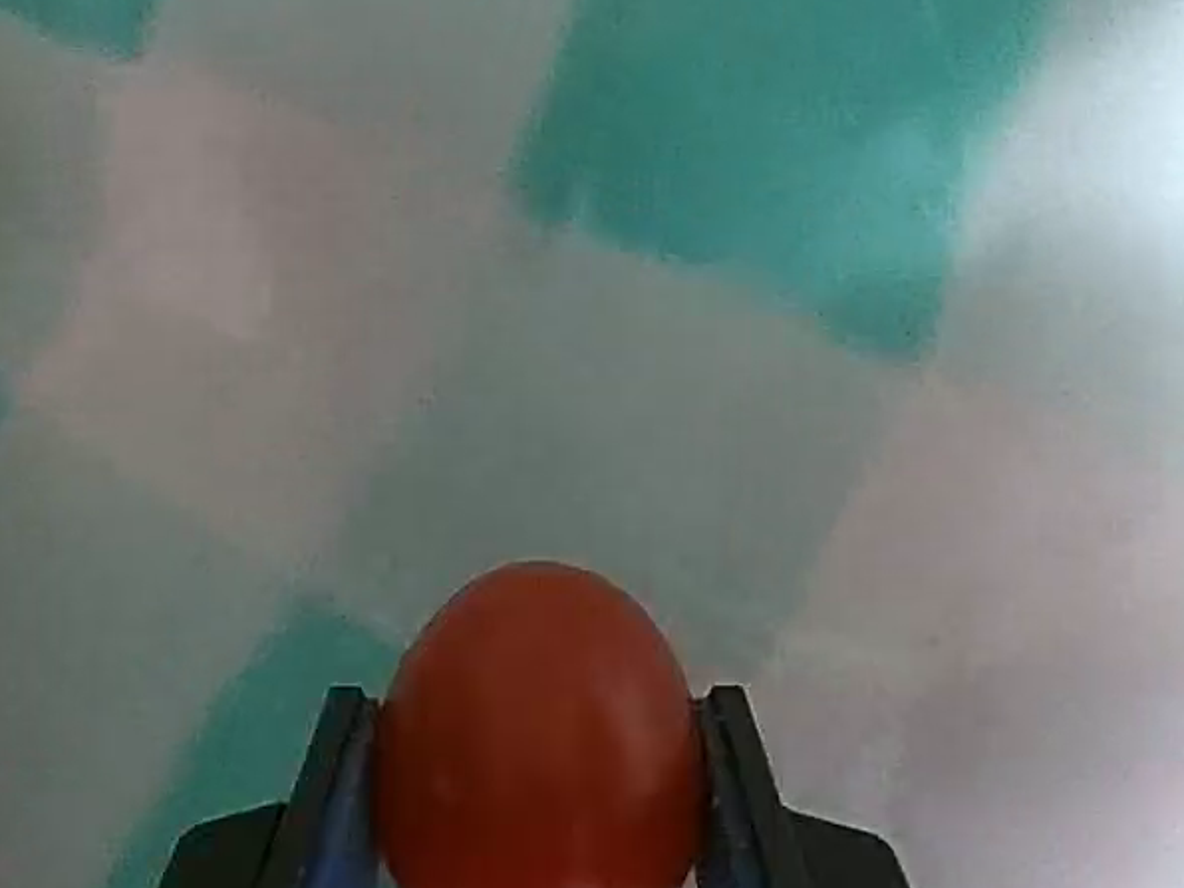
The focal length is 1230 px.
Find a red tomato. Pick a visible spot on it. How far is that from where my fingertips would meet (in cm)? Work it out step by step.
Where the fingertips would meet: pixel (544, 768), depth ≈ 12.9 cm
Red tomato: pixel (533, 743), depth ≈ 10.1 cm
Ahead = object depth - fingertip depth = 10.1 - 12.9 = -2.8 cm
Right of the fingertips ≈ -0.1 cm
Down from the fingertips ≈ -1.0 cm
Distance = sqrt(ahead^2 + right^2 + down^2) = sqrt((-2.8)^2 + (-0.1)^2 + (-1.0)^2) = 3.0 cm
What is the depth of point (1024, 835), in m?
0.112
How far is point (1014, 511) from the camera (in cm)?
12.0
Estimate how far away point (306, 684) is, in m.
0.134
